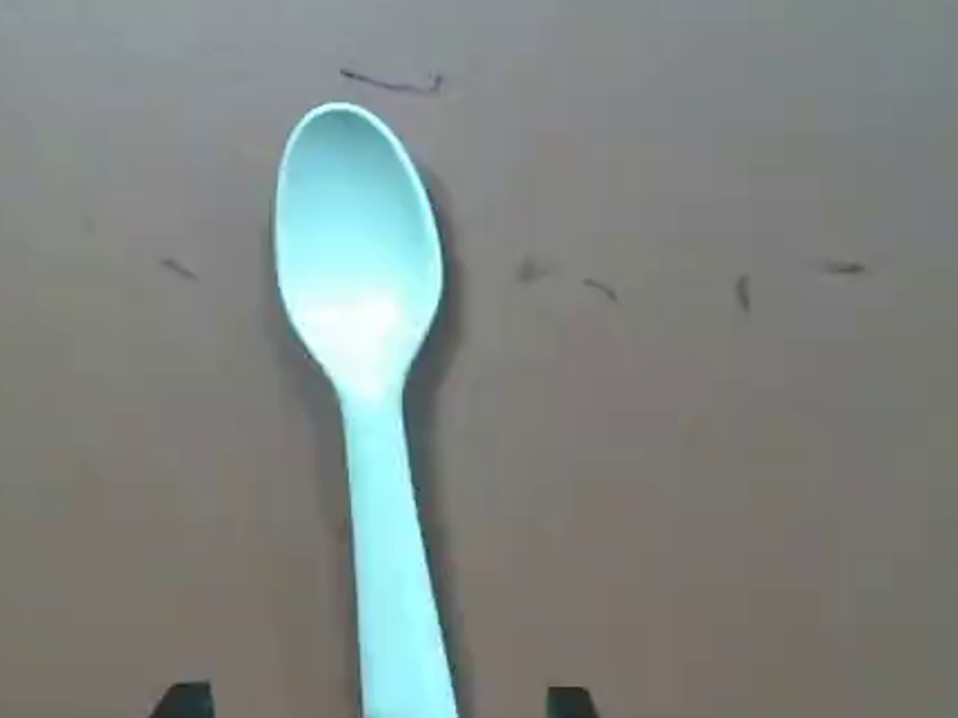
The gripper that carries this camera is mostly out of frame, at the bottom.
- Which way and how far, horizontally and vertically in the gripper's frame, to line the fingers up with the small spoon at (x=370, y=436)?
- left by 0.4 centimeters, up by 4.8 centimeters
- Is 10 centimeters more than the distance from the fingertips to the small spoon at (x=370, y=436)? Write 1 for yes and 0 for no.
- 1
